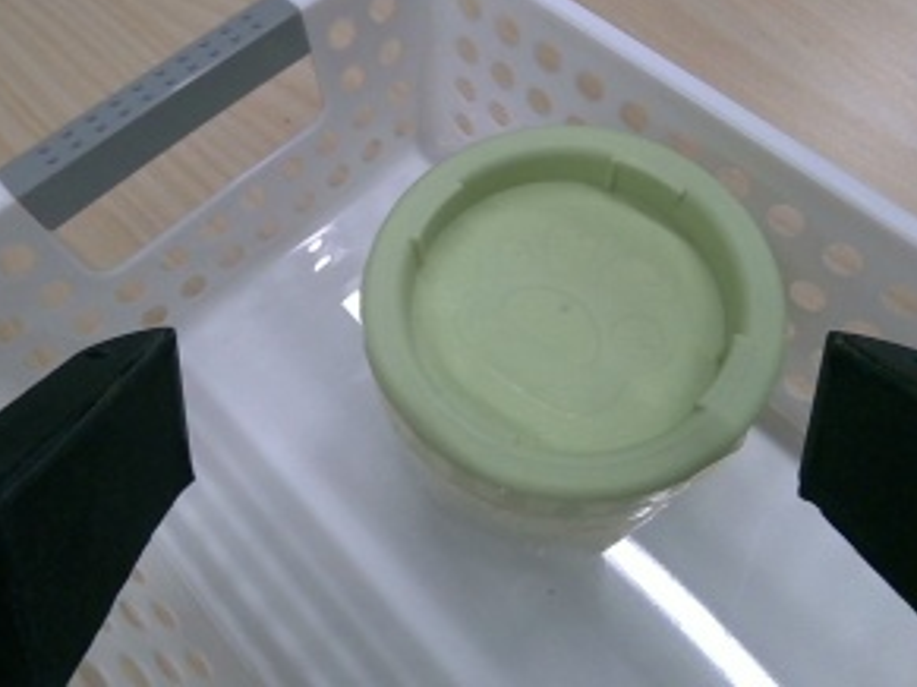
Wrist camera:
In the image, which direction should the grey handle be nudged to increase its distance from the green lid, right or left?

Left

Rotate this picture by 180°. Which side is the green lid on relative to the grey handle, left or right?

Left

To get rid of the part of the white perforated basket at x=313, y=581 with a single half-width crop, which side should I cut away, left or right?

Left

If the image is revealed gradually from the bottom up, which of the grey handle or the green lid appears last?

The grey handle

